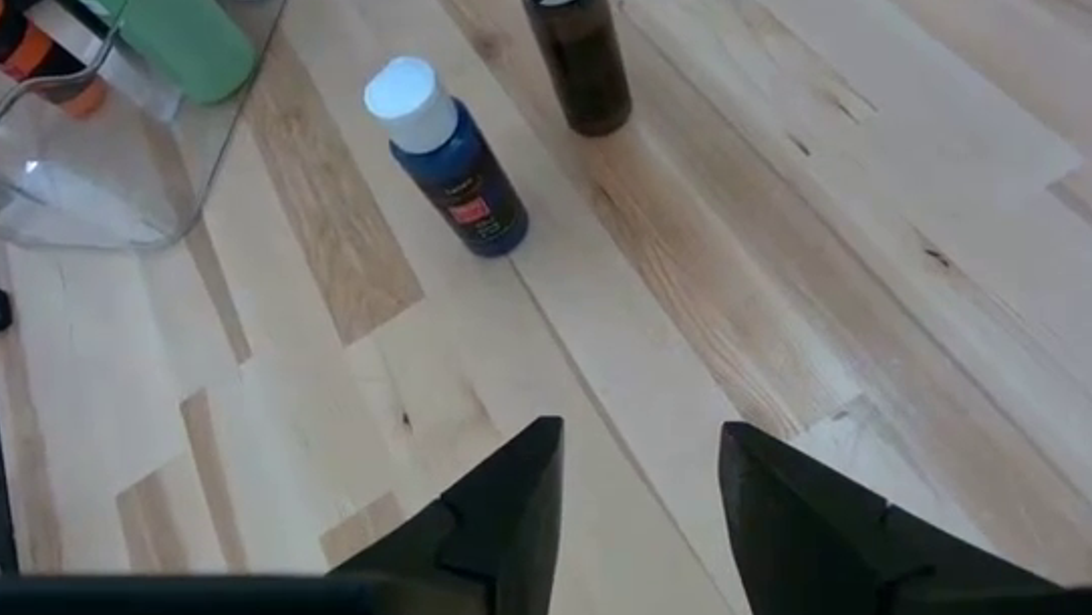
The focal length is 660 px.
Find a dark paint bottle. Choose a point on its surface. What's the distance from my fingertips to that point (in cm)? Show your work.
Where the fingertips would meet: pixel (650, 448), depth ≈ 10.9 cm
Dark paint bottle: pixel (587, 69), depth ≈ 27.6 cm
Ahead = object depth − fingertip depth = 27.6 − 10.9 = 16.7 cm
Right of the fingertips ≈ -1.0 cm
Down from the fingertips ≈ -13.0 cm
Straight-line distance = √(ahead² + right² + down²) = √(16.7² + (-1.0)² + (-13.0)²) = 21.2 cm
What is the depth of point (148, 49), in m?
0.355
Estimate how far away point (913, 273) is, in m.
0.263
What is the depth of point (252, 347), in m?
0.324
